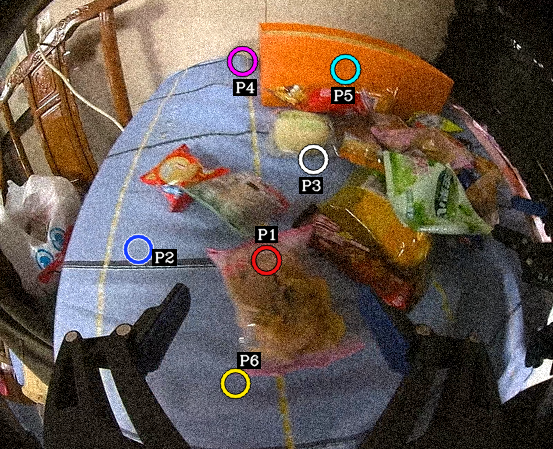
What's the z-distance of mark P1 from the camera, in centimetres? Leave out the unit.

13.0

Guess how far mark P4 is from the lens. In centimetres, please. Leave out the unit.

37.3

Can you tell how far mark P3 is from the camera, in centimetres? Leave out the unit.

22.2

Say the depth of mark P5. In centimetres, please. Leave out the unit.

21.6

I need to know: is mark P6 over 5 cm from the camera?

yes

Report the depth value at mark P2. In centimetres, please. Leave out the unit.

16.6

